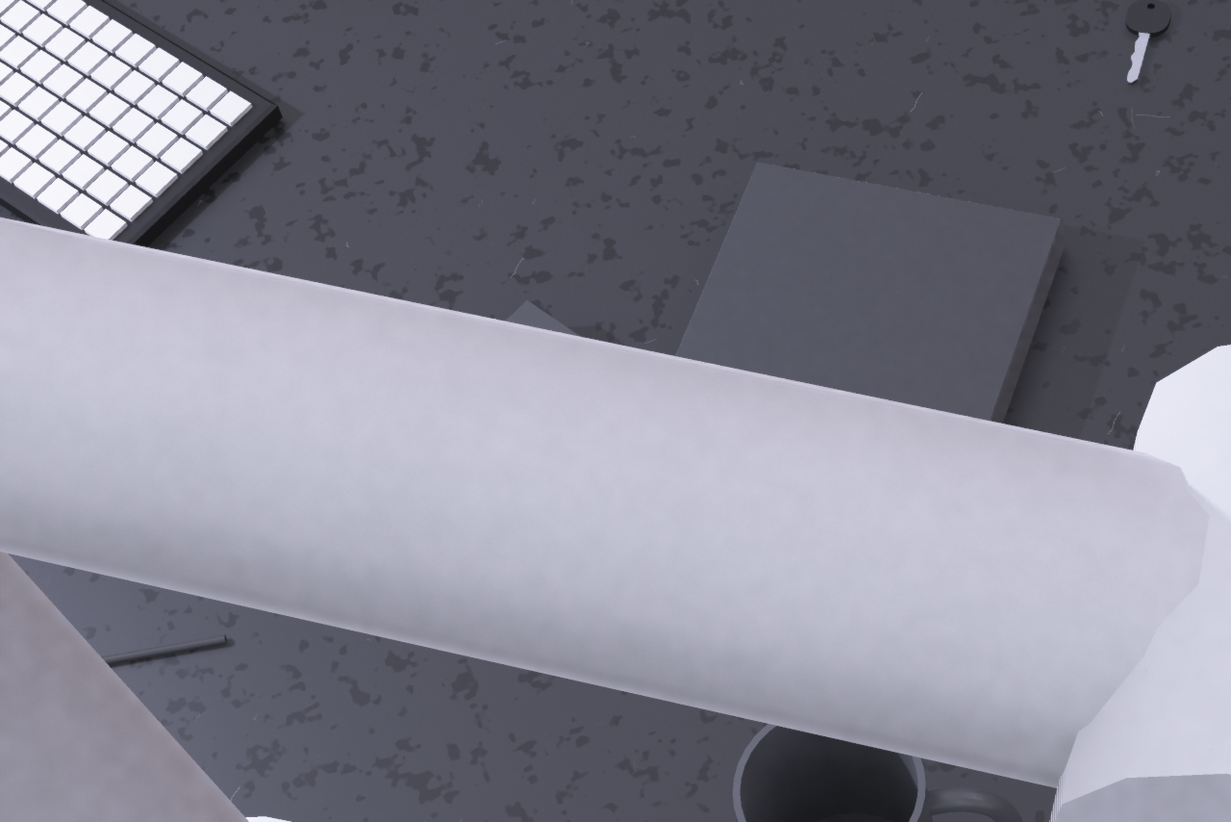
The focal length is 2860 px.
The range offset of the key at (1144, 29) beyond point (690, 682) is 0.8 m.
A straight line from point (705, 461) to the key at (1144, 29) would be 0.9 m long.
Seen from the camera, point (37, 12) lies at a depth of 1.6 m.
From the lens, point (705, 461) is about 0.6 m away.
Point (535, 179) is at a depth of 1.5 m.
